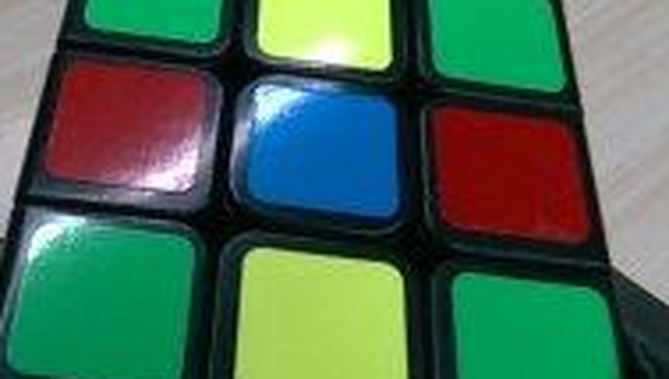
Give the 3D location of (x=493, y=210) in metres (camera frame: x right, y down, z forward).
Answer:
(0.015, 0.002, 0.078)

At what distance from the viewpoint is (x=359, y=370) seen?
0.066 metres

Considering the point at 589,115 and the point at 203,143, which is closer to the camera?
the point at 203,143

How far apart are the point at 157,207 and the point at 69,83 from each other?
18mm

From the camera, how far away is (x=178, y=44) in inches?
3.26

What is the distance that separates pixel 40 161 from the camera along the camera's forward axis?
71 millimetres

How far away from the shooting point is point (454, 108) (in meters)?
0.084

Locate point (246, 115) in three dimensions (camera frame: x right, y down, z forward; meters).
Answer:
(-0.009, -0.008, 0.079)

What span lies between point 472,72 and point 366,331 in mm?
34

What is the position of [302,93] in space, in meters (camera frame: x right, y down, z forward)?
(-0.004, -0.010, 0.082)

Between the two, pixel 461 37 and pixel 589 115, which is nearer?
pixel 461 37

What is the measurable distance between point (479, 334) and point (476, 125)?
0.024 m

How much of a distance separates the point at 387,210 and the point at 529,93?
23 millimetres

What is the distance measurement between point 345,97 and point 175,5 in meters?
0.022

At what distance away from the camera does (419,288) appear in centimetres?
7.2

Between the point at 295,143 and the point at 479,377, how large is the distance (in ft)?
0.093

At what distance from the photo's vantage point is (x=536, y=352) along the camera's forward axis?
0.231 feet

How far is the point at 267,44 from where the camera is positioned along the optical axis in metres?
0.085

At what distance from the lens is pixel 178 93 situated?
0.259 feet

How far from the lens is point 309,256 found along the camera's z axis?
7.1 cm
